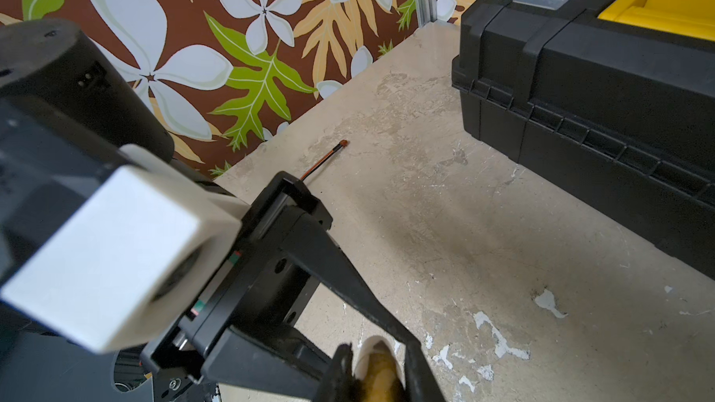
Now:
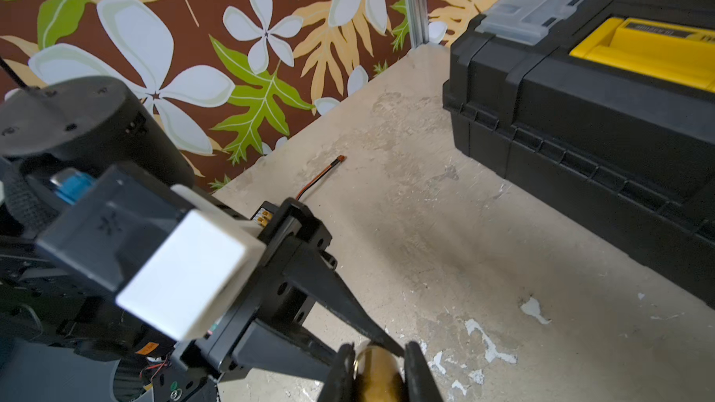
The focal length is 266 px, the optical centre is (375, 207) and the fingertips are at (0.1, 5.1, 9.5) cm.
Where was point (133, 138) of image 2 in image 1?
[91, 95]
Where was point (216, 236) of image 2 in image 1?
[157, 203]
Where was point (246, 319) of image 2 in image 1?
[224, 313]
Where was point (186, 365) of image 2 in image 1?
[158, 366]
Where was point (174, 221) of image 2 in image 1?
[95, 181]
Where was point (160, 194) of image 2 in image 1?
[78, 144]
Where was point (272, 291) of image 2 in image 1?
[267, 272]
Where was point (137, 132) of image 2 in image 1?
[94, 86]
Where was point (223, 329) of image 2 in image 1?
[202, 323]
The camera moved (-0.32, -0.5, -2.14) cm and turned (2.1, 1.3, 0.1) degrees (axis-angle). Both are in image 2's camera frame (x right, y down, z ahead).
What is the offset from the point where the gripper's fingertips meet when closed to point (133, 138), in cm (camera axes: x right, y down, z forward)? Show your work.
In image 1: (91, 95)
Lens distortion: small
With the camera's turn undone = (91, 95) rotated by (-2.1, -1.3, -0.1) degrees = (82, 104)
Parallax in x = 82 − 133 = -51 px
Pixels from centre = 82 − 375 = -293 px
Depth = (focal length × move right − pixels from centre × move ahead) / parallax = (266 × (-0.32) − (-293) × (-2.14)) / (-51) = (-85.12 − 627.02) / (-51) = -712.14 / (-51) = 14.0 cm
Right of the camera ≈ -12.8 cm
Down from the camera ≈ -3.4 cm
Offset = (right, down, depth) − fingertips = (-12.8, -3.4, 14.0) − (0.1, 5.1, 9.5) = (-12.9, -8.5, 4.5) cm
Would the fingertips close on that exact spot? no
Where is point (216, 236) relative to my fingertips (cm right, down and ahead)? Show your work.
In image 1: (157, 203)
Lens distortion: small
With the camera's turn undone = (157, 203) rotated by (-2.1, -1.3, -0.1) degrees = (147, 213)
Parallax in x = 147 − 216 = -69 px
Pixels from centre = 147 − 375 = -228 px
Depth = (focal length × move right − pixels from centre × move ahead) / parallax = (266 × (-0.32) − (-228) × (-2.14)) / (-69) = (-85.12 − 487.92) / (-69) = -573.04 / (-69) = 8.3 cm
Right of the camera = (x − centre x) × depth / focal length = (216 − 375) × 8.3 / 266 = -5.0 cm
Down from the camera = (y − centre y) × depth / focal length = (236 − 207) × 8.3 / 266 = 0.9 cm
Offset = (right, down, depth) − fingertips = (-5.0, 0.9, 8.3) − (0.1, 5.1, 9.5) = (-5.1, -4.2, -1.2) cm
Would the fingertips close on that exact spot? no
